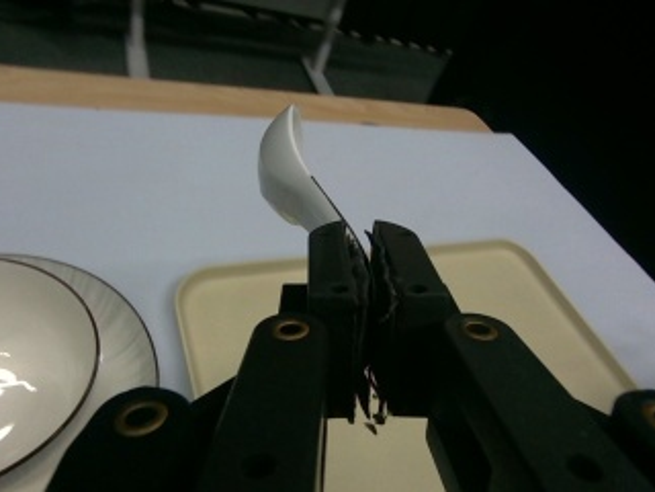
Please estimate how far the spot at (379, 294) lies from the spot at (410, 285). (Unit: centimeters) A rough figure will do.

1 centimetre

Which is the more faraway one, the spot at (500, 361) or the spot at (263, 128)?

the spot at (263, 128)

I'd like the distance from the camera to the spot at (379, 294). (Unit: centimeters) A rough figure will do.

9 centimetres

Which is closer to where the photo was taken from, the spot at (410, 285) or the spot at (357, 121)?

the spot at (410, 285)

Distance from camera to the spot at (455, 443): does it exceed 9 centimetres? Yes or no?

no

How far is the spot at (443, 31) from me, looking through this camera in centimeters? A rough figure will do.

258 centimetres

